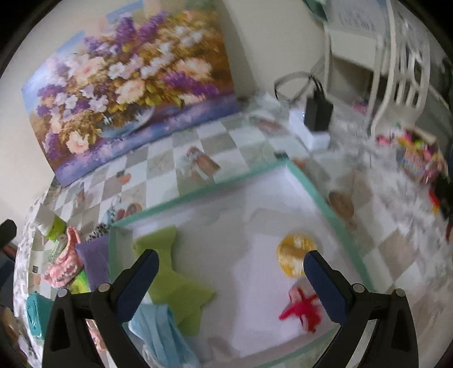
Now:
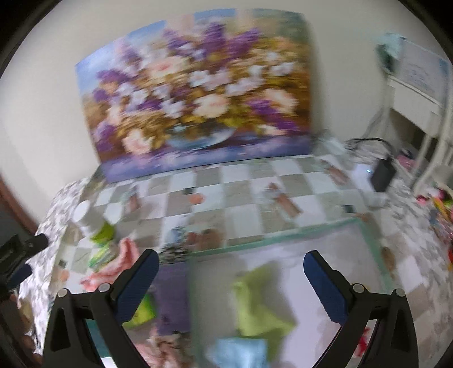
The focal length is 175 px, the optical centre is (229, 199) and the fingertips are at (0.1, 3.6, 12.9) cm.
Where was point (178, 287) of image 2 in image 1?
[101, 257]
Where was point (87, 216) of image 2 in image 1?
[39, 215]
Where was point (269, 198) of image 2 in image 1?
[187, 162]
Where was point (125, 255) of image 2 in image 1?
[70, 242]
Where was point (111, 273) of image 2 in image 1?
[61, 260]
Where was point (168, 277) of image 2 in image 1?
[93, 250]
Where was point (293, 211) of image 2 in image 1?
[210, 169]
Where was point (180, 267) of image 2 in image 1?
[103, 241]
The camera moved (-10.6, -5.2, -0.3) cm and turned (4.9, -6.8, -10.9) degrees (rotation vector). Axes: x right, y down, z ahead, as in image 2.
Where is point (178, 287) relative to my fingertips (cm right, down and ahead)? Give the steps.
Match in image 1: (101, 257)
Lens distortion: too large to triangulate
Depth ≈ 20.5 cm
Right of the camera ≈ -6.8 cm
Down from the camera ≈ 11.7 cm
From the fingertips = (right, down, depth) - fingertips = (-6.8, 11.7, 20.5) - (0.1, 3.6, 12.9) = (-6.9, 8.1, 7.6) cm
Between the fingers? no
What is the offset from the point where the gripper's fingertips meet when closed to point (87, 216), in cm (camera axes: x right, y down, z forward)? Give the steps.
Match in image 1: (39, 215)
Lens distortion: too large to triangulate
Depth ≈ 22.9 cm
Right of the camera ≈ -25.0 cm
Down from the camera ≈ 3.1 cm
From the fingertips = (right, down, depth) - fingertips = (-25.0, 3.1, 22.9) - (0.1, 3.6, 12.9) = (-25.1, -0.5, 10.0) cm
Between the fingers? no
